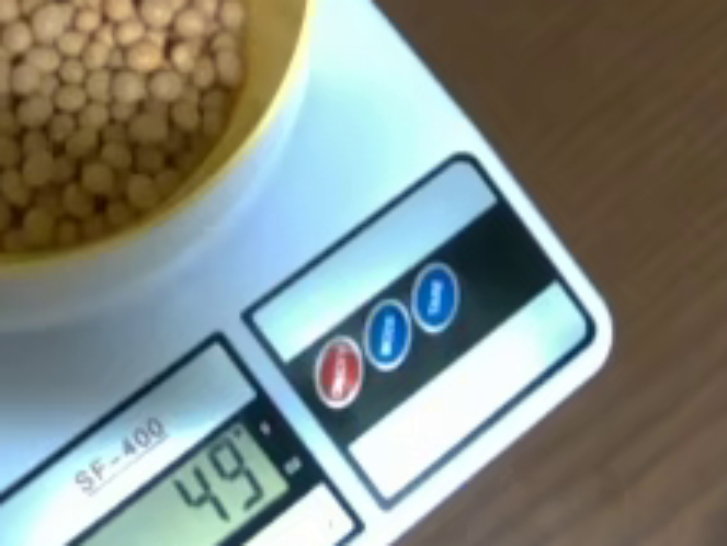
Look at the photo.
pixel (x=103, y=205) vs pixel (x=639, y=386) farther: pixel (x=639, y=386)
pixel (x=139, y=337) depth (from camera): 24 cm
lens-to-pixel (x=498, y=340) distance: 26 cm
